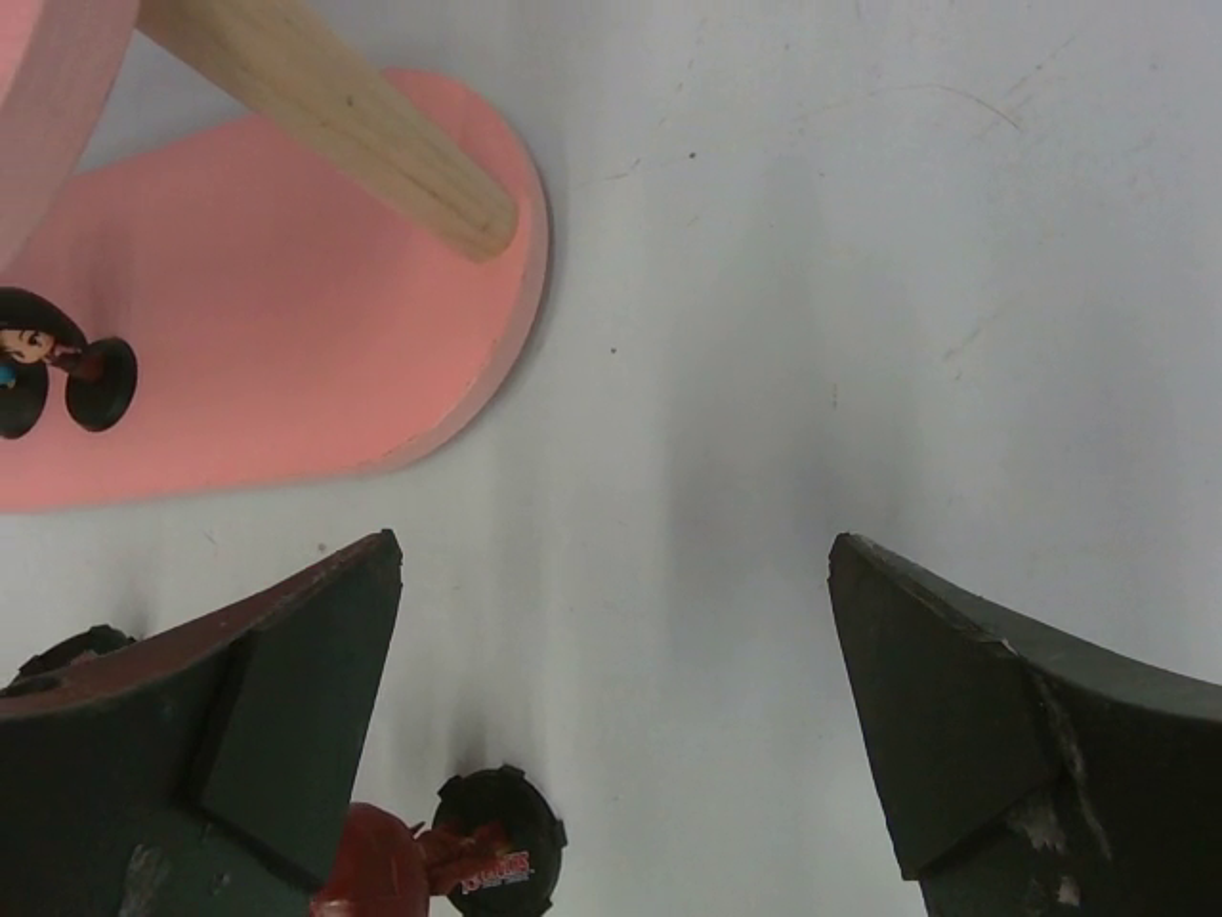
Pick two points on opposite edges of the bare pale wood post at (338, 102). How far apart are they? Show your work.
Actual size ≈ 2.8 cm
Endpoints: (308, 146), (366, 63)
Apparent size = √((366 − 308)² + (146 − 63)²) = 101 px
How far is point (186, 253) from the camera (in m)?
0.355
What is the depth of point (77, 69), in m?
0.137
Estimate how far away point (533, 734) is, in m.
0.283
